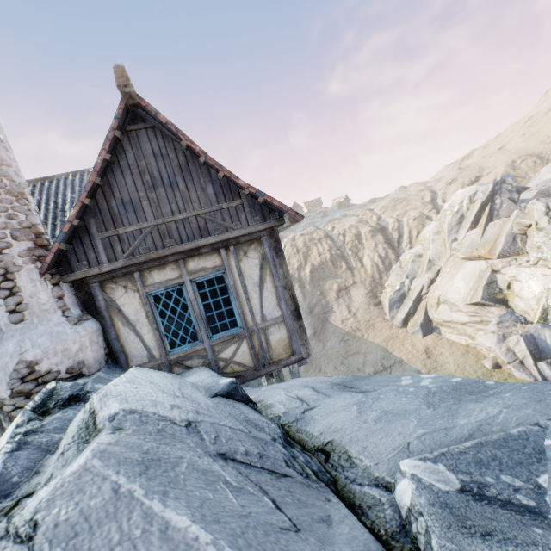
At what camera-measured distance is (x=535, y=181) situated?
29109 millimetres

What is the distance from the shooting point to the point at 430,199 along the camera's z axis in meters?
45.7

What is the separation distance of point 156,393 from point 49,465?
1.04 meters

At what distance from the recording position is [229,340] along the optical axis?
586 cm

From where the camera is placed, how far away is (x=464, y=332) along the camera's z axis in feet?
70.8

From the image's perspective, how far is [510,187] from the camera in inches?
965

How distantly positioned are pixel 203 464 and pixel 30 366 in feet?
12.6

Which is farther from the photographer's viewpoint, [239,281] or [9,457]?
[239,281]

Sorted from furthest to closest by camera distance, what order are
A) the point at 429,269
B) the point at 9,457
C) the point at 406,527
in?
the point at 429,269 > the point at 9,457 > the point at 406,527

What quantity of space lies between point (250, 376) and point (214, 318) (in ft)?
4.84

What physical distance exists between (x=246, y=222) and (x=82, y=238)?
9.99ft

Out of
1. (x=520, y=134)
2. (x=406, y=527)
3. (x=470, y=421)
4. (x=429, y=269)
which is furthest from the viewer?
(x=520, y=134)

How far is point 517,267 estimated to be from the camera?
20641mm

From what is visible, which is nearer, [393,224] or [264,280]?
[264,280]

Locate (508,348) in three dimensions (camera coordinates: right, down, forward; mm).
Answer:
(15255, 4766, 18047)

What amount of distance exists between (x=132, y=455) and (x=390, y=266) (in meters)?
35.7

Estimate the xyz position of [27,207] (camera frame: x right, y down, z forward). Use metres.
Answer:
(-4.31, -1.19, 4.78)

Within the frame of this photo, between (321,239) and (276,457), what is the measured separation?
44236 mm

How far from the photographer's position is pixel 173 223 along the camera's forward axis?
17.7 ft

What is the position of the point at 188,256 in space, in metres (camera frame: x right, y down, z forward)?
(-1.77, -0.38, 5.58)

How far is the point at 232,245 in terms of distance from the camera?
5.79m

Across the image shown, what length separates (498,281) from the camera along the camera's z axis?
21.2m

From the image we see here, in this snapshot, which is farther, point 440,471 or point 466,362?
point 466,362
